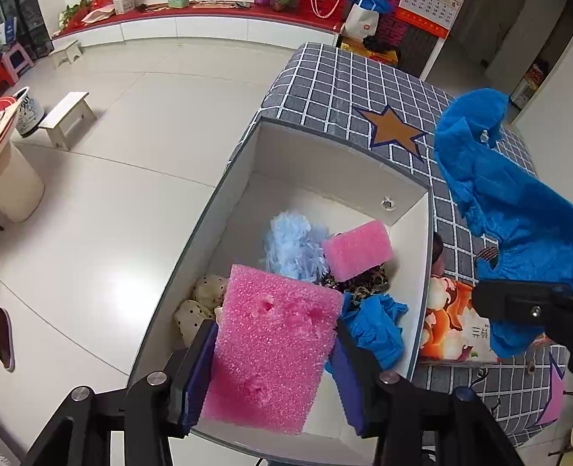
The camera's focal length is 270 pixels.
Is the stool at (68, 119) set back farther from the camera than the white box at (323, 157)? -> Yes.
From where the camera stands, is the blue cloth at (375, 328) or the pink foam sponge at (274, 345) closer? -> The pink foam sponge.
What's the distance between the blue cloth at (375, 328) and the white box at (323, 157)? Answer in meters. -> About 0.186 meters.
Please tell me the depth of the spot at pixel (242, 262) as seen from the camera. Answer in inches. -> About 11.3 inches.
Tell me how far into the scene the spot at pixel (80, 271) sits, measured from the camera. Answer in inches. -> About 30.0 inches.
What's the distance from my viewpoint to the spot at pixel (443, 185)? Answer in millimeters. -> About 402 millimeters.
